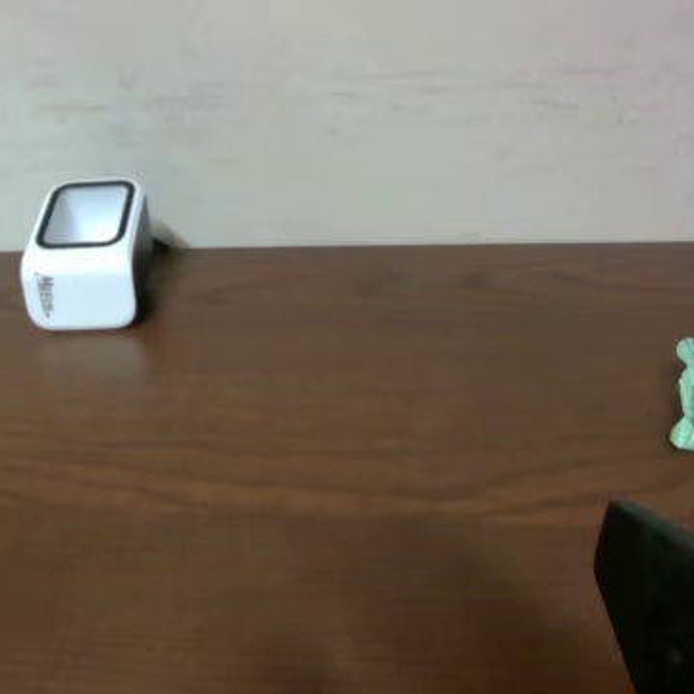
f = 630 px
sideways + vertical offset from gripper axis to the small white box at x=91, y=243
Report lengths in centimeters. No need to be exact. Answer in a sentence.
In gripper coordinates, pointing the fingers straight at the small white box at x=91, y=243 calls for a shift of 13 cm left and 6 cm down.
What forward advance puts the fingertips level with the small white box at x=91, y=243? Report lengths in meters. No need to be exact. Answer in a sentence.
In the pointing direction, the distance still to close between the jaws and the small white box at x=91, y=243 is 0.39 m.
